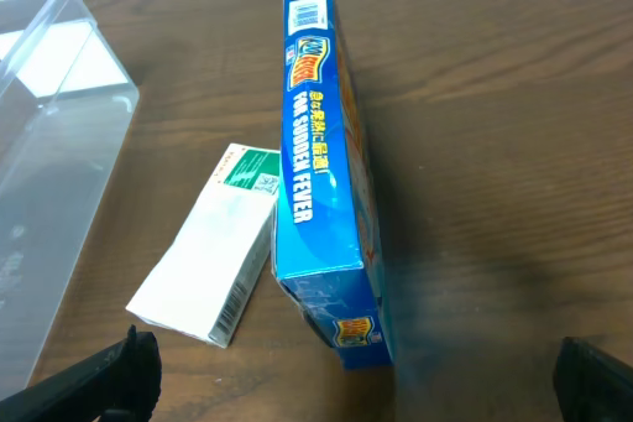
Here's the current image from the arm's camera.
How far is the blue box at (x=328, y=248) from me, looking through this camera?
11.8 cm

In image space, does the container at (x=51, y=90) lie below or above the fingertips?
Above

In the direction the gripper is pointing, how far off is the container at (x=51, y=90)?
20.2 cm

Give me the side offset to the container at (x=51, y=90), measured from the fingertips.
Left: 20.4 cm

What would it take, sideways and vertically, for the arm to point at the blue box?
Left: 0.8 cm / up: 1.5 cm

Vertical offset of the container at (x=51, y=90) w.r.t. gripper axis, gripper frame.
Up: 4.0 cm

